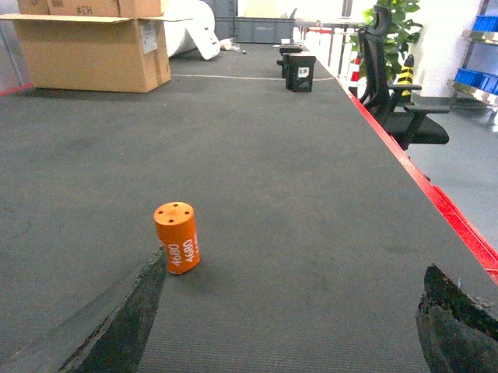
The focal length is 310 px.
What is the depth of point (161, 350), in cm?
30.4
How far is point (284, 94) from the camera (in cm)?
118.7
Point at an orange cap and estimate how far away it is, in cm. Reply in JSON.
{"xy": [175, 219], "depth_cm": 35.0}
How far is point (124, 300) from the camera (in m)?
0.078
